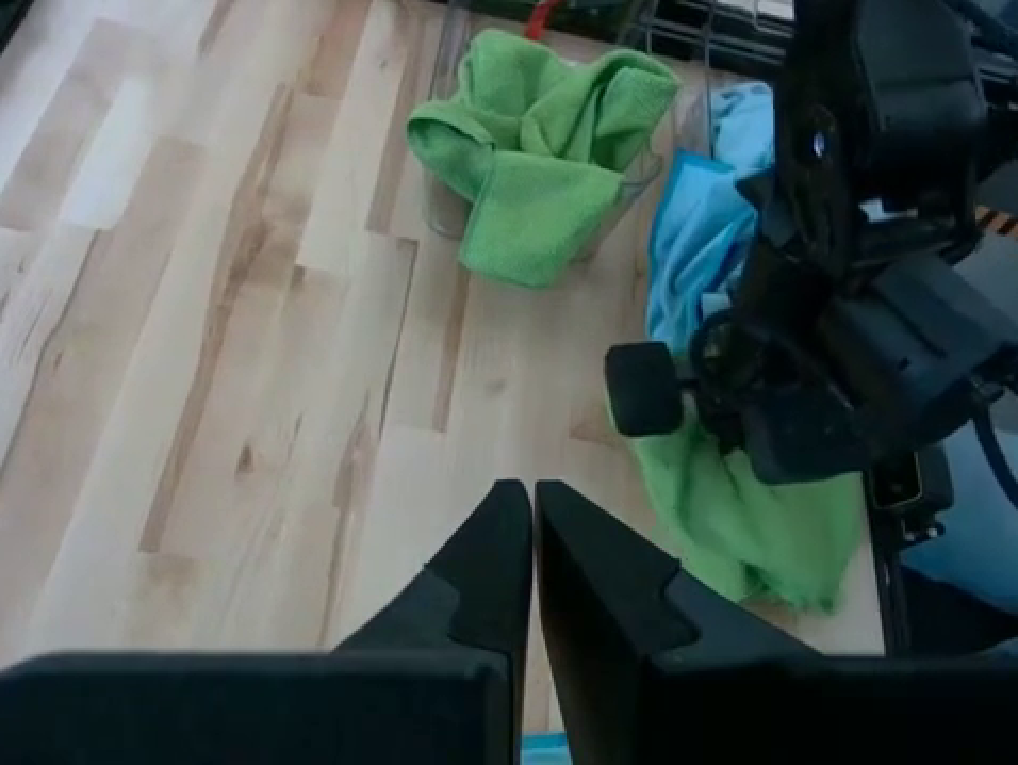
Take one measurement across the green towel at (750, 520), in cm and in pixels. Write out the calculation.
Physical span ≈ 14.6 cm
Opposite edges: (643, 480), (848, 557)
Span in the image = √((848 − 643)² + (557 − 480)²) = 219 px
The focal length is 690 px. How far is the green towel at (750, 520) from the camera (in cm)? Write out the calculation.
Depth = focal length × physical span ÷ span in the image = 690 × 14.6 ÷ 219 = 46.0 cm
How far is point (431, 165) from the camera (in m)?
0.441
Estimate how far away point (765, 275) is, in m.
0.340
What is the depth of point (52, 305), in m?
0.470
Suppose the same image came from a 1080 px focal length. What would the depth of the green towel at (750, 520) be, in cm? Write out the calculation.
Depth = focal length × physical span ÷ span in the image = 1080 × 14.6 ÷ 219 = 72.0 cm
